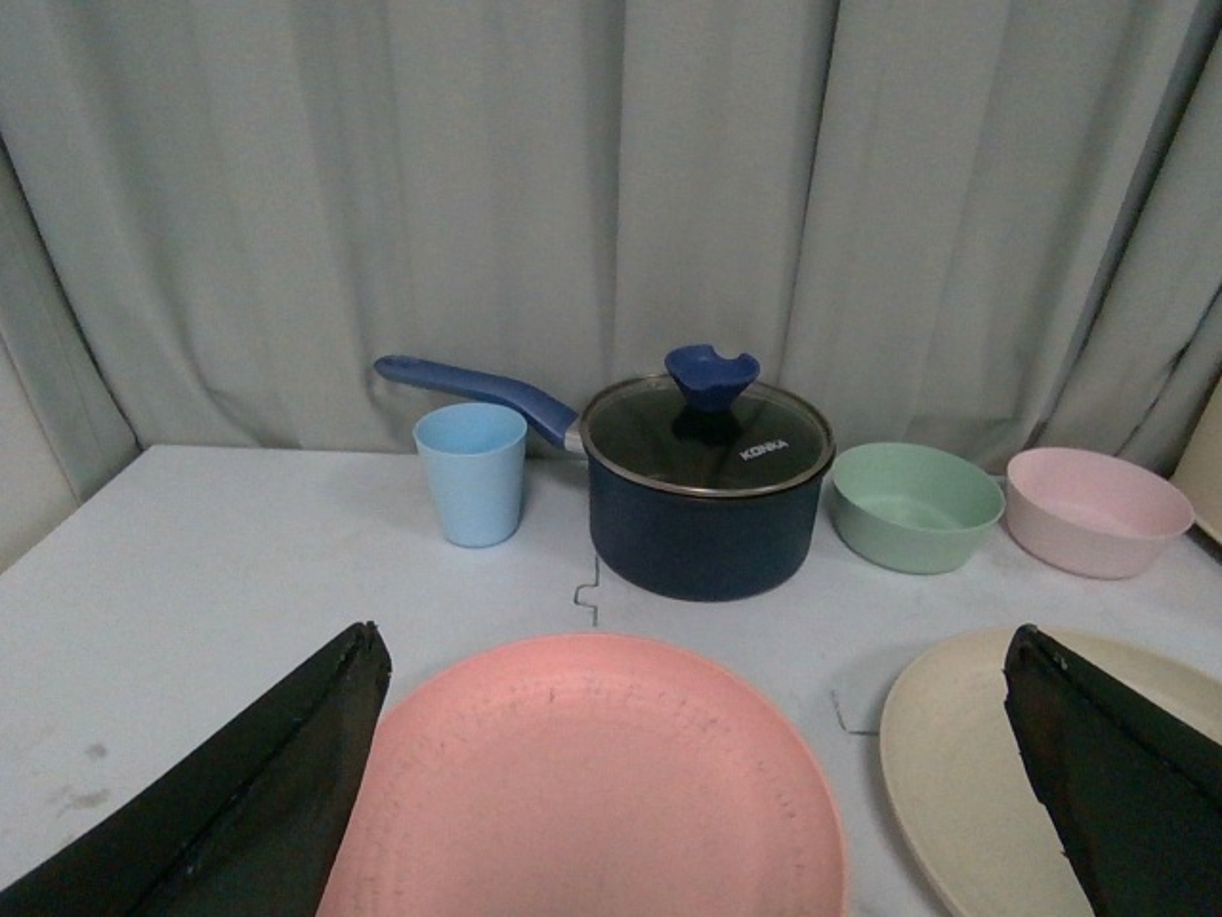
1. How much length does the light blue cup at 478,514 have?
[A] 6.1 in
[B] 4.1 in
B
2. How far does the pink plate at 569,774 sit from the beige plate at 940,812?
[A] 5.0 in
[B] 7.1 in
B
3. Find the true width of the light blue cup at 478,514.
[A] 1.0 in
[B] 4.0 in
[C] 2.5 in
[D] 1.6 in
C
